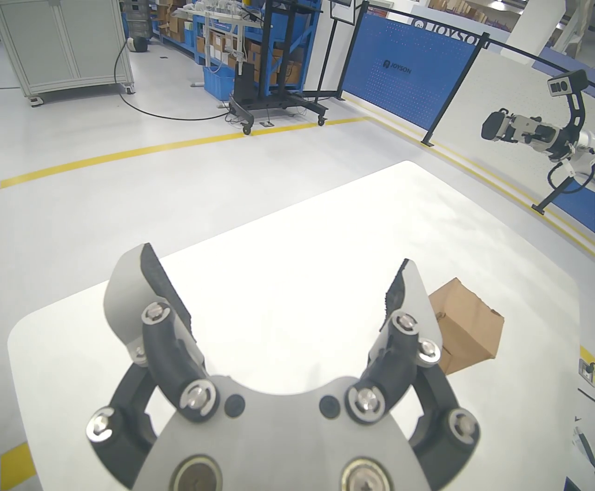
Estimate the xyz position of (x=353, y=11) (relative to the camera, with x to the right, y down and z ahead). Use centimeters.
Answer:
(74.3, -256.5, 221.1)

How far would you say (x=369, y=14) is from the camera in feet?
8.49

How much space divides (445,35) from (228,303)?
3.51 m

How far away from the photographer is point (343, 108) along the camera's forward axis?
310.0cm

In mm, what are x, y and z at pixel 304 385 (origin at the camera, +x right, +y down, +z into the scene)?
(23, 156, 251)

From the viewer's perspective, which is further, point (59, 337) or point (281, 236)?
point (281, 236)

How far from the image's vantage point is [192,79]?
2815 mm

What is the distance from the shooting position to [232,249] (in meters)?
0.35

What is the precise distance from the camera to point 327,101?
10.522 ft

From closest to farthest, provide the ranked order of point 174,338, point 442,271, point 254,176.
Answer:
point 174,338 < point 442,271 < point 254,176

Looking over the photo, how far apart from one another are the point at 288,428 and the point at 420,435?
0.04 metres

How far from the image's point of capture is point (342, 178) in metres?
1.78

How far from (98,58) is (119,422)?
9.914 ft

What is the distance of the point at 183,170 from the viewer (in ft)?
4.79

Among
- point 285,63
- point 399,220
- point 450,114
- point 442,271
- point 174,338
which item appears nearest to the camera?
point 174,338

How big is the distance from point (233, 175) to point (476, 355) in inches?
60.94

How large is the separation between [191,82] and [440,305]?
3.59 m

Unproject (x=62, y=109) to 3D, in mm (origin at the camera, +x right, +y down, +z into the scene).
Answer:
(-1922, -1208, 1741)

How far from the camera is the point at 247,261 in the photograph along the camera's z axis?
34.6 centimetres

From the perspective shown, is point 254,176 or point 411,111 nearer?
point 254,176

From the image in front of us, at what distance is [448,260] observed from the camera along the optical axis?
452mm

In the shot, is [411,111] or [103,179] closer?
[103,179]

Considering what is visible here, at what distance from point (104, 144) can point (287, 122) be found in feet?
5.50
